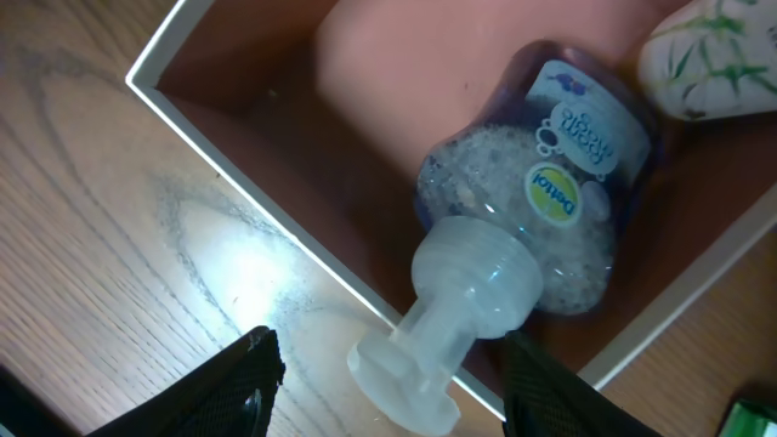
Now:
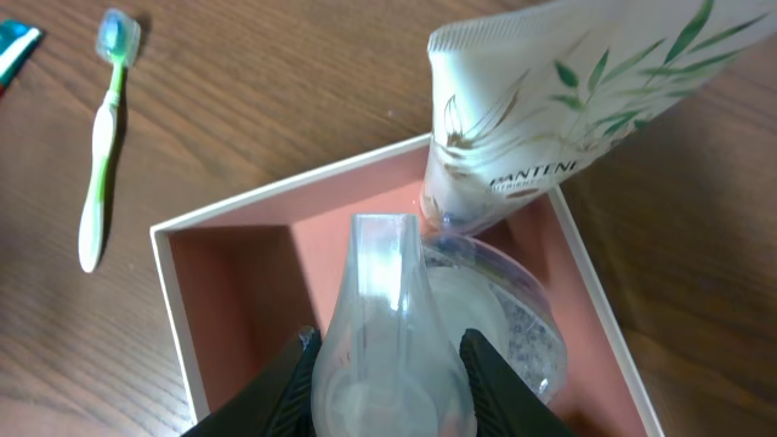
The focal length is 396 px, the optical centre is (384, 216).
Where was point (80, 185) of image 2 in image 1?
out of view
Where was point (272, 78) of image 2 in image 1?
out of view
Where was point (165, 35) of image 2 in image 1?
out of view
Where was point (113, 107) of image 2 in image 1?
out of view
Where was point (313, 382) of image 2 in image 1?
on the gripper
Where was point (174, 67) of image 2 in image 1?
out of view
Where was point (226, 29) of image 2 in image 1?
out of view
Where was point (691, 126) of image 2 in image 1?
out of view
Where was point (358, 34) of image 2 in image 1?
out of view
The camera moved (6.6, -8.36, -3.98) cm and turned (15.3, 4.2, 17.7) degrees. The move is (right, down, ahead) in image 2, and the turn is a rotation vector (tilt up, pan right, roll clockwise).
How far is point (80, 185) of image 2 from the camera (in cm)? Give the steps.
Match in image 1: out of view, so can't triangulate
Depth ≈ 28.5 cm
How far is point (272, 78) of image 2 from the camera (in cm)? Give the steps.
Match in image 1: out of view, so can't triangulate
Depth ≈ 29.6 cm
